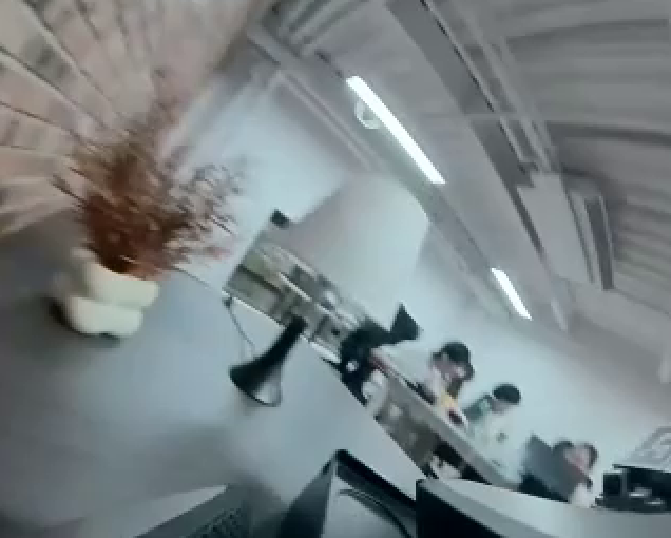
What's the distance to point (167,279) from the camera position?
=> That's 26.4in.
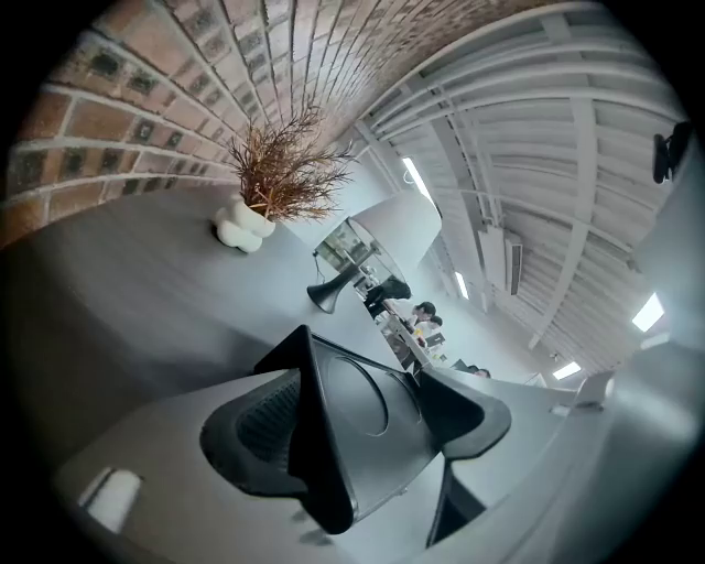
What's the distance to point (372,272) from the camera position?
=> That's 145.2in.
